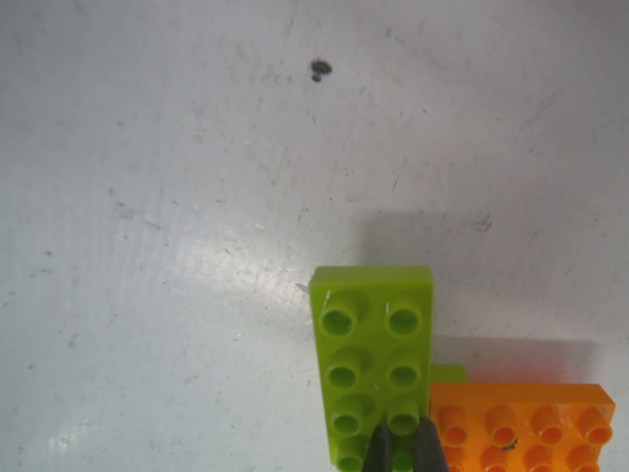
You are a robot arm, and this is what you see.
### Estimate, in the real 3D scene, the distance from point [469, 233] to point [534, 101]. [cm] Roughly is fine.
4

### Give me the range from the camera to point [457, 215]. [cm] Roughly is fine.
10

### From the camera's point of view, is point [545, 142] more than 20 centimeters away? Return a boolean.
False

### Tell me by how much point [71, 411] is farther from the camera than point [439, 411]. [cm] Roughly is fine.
4

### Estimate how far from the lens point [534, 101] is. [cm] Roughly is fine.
9

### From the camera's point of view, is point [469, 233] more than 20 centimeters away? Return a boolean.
False

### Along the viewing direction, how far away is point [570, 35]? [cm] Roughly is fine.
8

